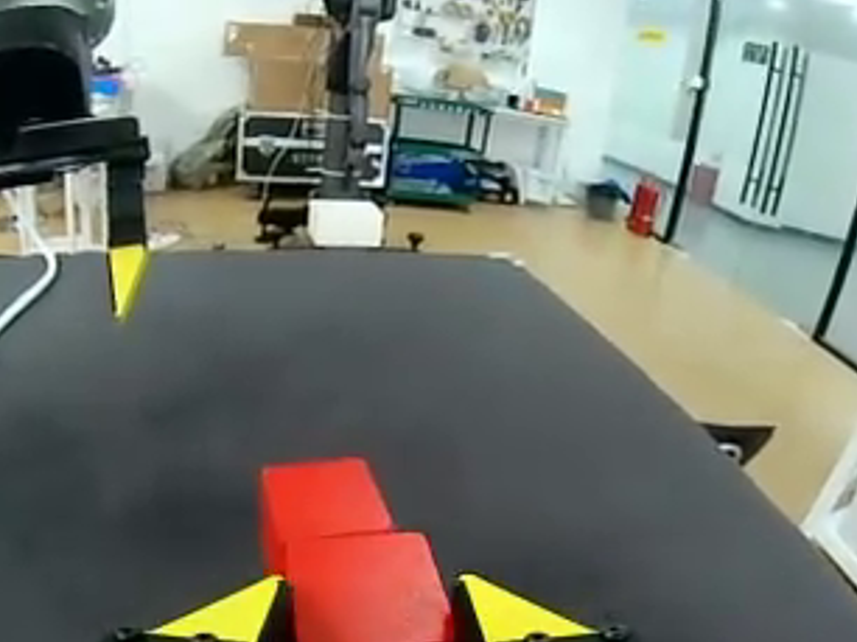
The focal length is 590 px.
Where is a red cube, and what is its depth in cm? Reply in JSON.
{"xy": [323, 500], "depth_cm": 15.1}
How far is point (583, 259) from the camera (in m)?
3.525
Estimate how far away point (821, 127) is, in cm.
272.3
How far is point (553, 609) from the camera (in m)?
0.269
